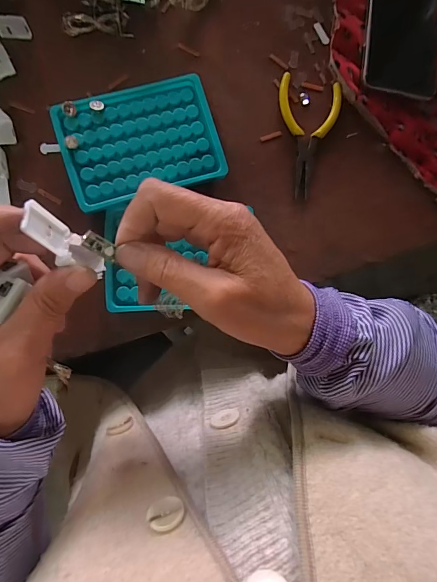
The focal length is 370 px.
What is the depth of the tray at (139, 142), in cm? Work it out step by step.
Edge pixels: (63, 163), (213, 120)
Real size across the view ≈ 14.1 cm
Apparent size = √((213 - 63)² + (163 - 120)²) = 156 px
Distance = focal length · real size / apparent size = 370 · 14.1 / 156 = 33.4 cm
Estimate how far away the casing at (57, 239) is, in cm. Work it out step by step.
Edge pixels: (23, 215), (101, 276)
Real size across the view ≈ 5.5 cm
Apparent size = √((101 - 23)² + (276 - 215)²) = 99 px
Distance = focal length · real size / apparent size = 370 · 5.5 / 99 = 20.6 cm
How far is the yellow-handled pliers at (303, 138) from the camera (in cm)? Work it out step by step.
Edge pixels: (287, 71), (306, 199)
Real size across the view ≈ 12.6 cm
Apparent size = √((306 - 287)² + (199 - 71)²) = 129 px
Distance = focal length · real size / apparent size = 370 · 12.6 / 129 = 36.1 cm
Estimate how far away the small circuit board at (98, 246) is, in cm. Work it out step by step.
Edge pixels: (82, 235), (115, 255)
Real size across the view ≈ 2.1 cm
Apparent size = √((115 - 82)² + (255 - 235)²) = 39 px
Distance = focal length · real size / apparent size = 370 · 2.1 / 39 = 19.9 cm
